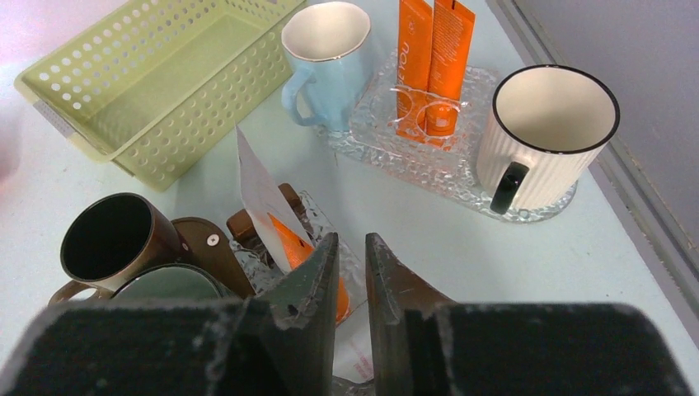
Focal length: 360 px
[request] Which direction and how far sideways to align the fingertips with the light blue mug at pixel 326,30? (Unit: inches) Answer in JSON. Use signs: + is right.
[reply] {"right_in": -1}
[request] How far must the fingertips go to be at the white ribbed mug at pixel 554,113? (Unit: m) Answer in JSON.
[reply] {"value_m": 0.24}
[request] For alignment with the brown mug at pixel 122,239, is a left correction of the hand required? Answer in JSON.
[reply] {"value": true}
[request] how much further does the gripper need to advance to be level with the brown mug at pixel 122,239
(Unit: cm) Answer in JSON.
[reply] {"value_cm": 7}
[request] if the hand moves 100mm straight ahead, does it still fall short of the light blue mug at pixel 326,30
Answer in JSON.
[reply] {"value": true}
